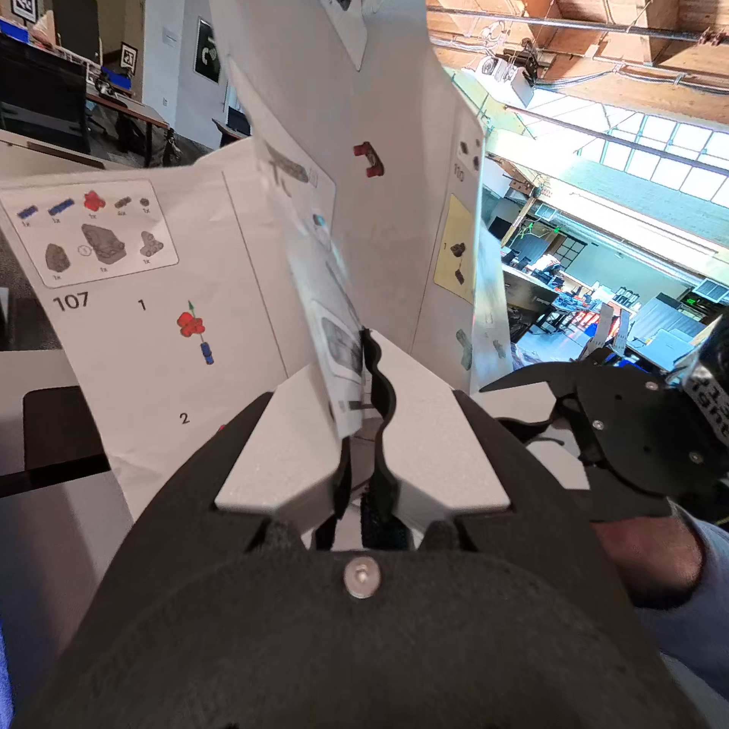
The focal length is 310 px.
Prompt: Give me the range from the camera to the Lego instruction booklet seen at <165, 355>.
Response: 0.141 metres.

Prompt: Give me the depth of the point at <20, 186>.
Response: 0.116 metres.

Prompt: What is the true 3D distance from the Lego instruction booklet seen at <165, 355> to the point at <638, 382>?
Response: 0.253 metres.

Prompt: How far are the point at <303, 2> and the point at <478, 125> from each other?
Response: 0.134 metres.

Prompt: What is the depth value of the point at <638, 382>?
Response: 0.177 metres.

